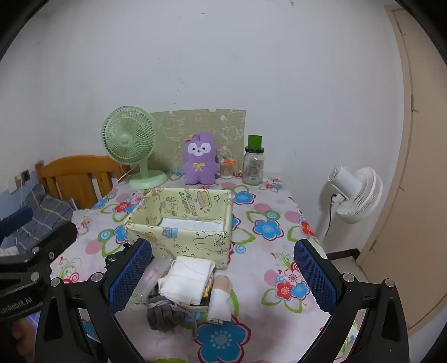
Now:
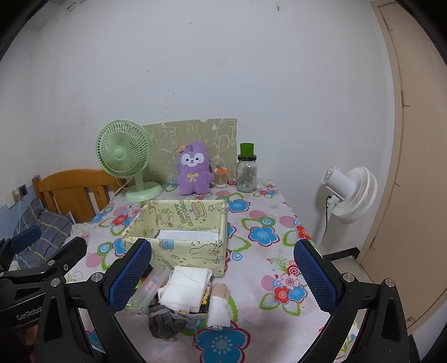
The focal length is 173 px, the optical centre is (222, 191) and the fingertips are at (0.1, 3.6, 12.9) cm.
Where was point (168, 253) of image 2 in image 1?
[171, 242]
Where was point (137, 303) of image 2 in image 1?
[137, 293]
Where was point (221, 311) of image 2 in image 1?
[223, 305]
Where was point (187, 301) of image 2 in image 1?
[188, 294]
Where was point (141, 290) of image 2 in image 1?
[142, 279]
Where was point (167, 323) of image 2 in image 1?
[166, 315]
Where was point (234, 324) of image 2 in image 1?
[235, 319]
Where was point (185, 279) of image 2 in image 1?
[187, 270]
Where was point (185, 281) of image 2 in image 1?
[187, 273]
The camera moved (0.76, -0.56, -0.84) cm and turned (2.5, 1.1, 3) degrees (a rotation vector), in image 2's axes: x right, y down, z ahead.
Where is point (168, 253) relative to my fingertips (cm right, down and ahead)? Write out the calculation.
Match in image 1: (171, 242)
Lens distortion: small
Corrected for the turn = (171, 242) rotated by (-2.5, -1.1, -3) degrees = (170, 253)
Parallax in x = 170 - 168 = 2 px, too small to triangulate
Estimated depth ≈ 28.7 cm
Right of the camera ≈ -9.8 cm
Down from the camera ≈ 11.2 cm
From the fingertips = (right, down, depth) - fingertips = (-9.8, 11.2, 28.7) - (0.1, 3.6, 12.9) = (-9.9, 7.6, 15.8) cm
If I closed now, would that point be between the fingertips? no
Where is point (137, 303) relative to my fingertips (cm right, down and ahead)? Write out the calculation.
Match in image 1: (137, 293)
Lens distortion: too large to triangulate
Estimated depth ≈ 20.7 cm
Right of the camera ≈ -13.4 cm
Down from the camera ≈ 17.9 cm
From the fingertips = (right, down, depth) - fingertips = (-13.4, 17.9, 20.7) - (0.1, 3.6, 12.9) = (-13.5, 14.3, 7.8) cm
If I closed now, would that point be between the fingertips? no
